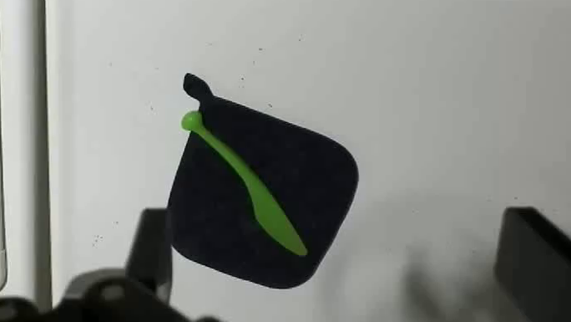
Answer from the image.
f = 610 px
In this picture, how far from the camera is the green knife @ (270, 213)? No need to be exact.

about 58 centimeters

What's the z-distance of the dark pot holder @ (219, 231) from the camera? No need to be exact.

about 58 centimeters

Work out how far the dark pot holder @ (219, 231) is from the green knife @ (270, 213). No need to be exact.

about 5 centimeters

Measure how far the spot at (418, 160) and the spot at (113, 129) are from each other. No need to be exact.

about 28 centimeters

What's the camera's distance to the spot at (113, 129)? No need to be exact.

about 55 centimeters

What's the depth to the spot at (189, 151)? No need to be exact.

about 55 centimeters

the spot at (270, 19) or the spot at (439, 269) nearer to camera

the spot at (270, 19)

